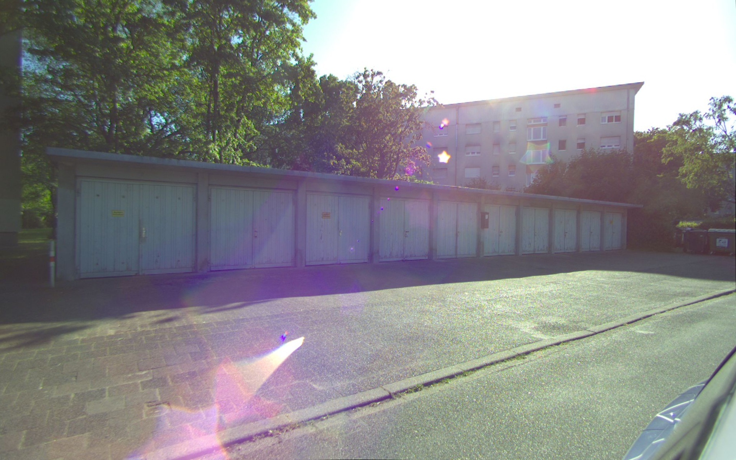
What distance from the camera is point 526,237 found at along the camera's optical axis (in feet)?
60.4

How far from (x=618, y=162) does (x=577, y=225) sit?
9090mm

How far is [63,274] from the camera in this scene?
841 cm

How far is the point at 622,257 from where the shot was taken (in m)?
17.8

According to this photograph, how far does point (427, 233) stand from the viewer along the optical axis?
1479 cm

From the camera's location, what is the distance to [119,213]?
9.13 meters

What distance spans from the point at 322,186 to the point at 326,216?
932 millimetres

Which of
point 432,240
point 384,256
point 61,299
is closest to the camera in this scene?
point 61,299

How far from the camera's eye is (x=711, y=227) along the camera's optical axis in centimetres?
2123

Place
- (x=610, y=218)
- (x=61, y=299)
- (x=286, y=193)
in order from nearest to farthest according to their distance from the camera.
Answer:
1. (x=61, y=299)
2. (x=286, y=193)
3. (x=610, y=218)

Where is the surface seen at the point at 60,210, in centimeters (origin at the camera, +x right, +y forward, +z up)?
(-665, 836, 33)

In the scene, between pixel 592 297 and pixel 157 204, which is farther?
pixel 157 204

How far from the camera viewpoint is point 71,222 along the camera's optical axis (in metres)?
8.48

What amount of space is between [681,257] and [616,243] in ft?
18.8

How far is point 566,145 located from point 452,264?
41802mm

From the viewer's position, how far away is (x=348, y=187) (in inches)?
496

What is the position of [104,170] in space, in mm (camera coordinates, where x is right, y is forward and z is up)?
(-6026, 8862, 1244)

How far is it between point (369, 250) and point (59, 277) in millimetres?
8456

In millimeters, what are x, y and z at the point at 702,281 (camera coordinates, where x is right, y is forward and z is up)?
(9933, 11139, -1579)

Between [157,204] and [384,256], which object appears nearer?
[157,204]

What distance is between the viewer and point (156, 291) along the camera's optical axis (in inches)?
287

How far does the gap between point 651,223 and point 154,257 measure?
1080 inches

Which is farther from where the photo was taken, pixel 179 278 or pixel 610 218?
pixel 610 218
